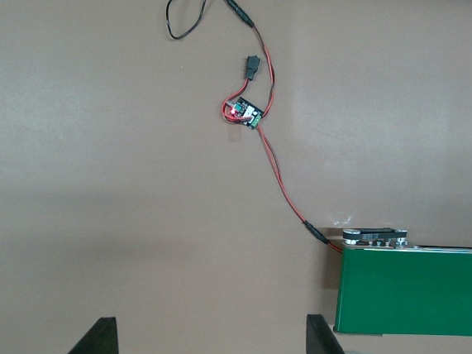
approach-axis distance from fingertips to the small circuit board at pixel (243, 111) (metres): 0.392
